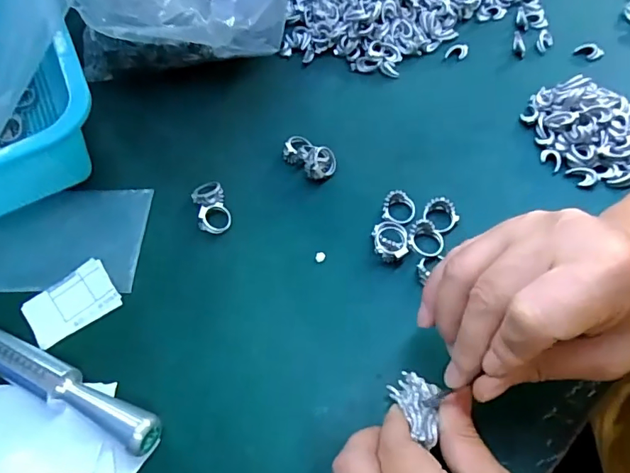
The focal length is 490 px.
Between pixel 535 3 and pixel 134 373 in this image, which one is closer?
pixel 134 373

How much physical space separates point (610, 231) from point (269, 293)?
0.188m

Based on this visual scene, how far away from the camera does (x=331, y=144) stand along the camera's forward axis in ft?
1.185

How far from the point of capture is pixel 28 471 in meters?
0.256

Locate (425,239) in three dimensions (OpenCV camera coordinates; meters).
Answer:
(0.071, 0.002, 0.316)

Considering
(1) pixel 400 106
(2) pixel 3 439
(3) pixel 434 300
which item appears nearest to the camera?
(3) pixel 434 300

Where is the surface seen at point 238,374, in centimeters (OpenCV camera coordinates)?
(-4.4, 8.0, 28.3)

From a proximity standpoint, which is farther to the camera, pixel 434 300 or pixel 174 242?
pixel 174 242

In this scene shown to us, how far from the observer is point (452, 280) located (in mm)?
219

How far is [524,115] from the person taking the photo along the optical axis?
0.363 m

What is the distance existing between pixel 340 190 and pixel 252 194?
0.205 ft

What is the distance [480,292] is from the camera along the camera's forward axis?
8.12 inches

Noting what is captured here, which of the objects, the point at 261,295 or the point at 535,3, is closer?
the point at 261,295

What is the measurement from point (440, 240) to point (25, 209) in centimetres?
29.0

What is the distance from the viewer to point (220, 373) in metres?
0.284

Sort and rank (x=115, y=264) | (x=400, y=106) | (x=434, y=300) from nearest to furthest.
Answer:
1. (x=434, y=300)
2. (x=115, y=264)
3. (x=400, y=106)

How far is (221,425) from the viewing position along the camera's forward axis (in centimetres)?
27.0

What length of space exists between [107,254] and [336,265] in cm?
15.1

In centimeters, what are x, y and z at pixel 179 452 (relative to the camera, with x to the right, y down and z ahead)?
(-7.3, 11.7, 26.5)

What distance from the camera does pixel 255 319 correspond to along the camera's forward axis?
0.298 meters

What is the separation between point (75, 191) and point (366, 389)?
248mm

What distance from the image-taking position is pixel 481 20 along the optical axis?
0.416 meters

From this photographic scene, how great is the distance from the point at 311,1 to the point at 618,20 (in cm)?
25.5
